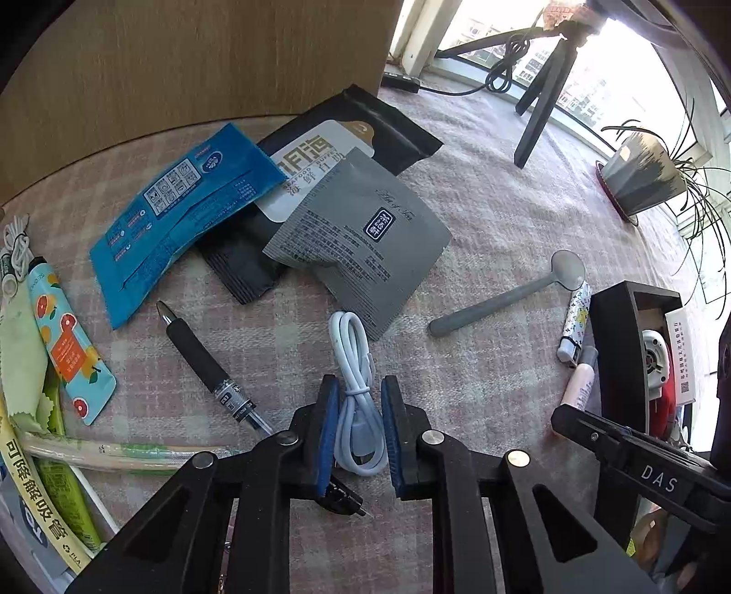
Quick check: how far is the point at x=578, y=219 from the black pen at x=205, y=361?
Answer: 34.9 cm
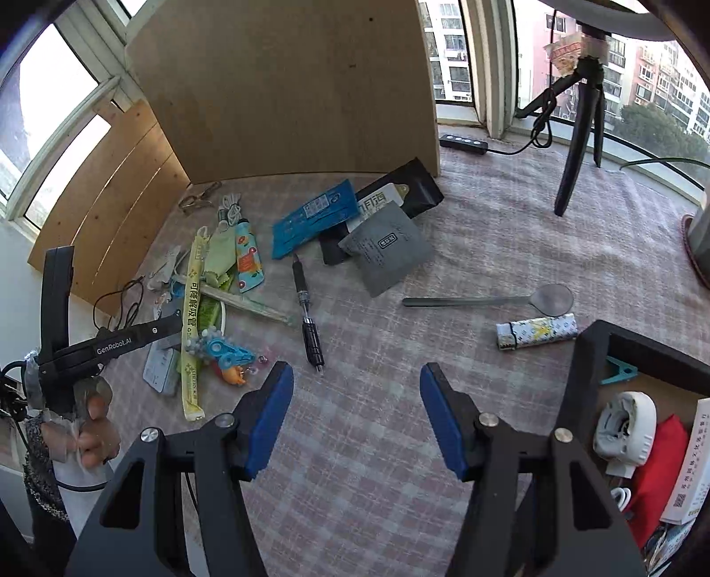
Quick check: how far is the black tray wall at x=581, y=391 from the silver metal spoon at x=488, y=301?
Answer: 11.8 cm
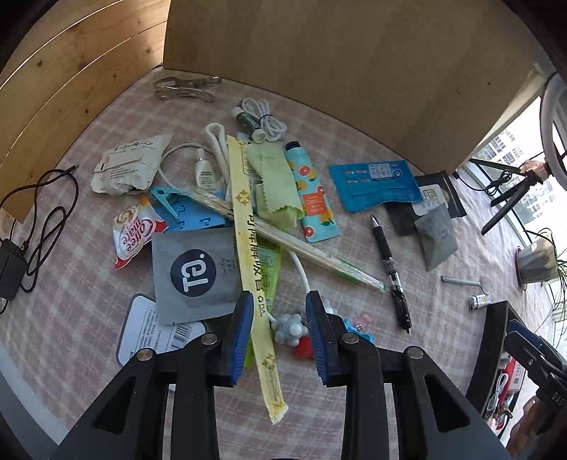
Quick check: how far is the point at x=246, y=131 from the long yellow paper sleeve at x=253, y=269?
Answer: 17.4 cm
